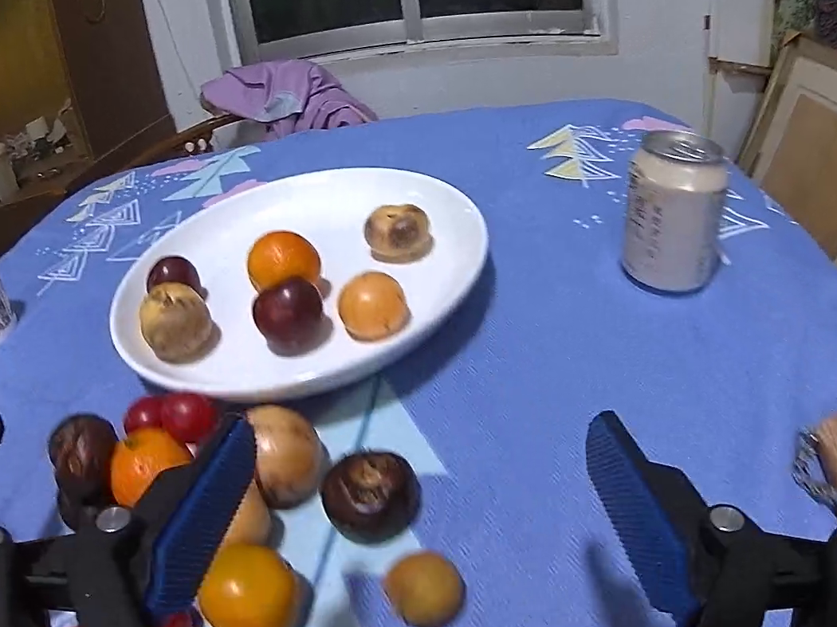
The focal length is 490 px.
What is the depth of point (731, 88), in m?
1.170
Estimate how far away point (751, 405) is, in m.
0.203
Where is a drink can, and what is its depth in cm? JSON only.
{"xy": [679, 178], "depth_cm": 24.2}
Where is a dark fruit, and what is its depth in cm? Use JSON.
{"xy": [373, 487], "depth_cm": 18.1}
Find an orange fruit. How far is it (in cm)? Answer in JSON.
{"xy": [280, 253], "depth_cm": 28.5}
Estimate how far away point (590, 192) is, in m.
0.401
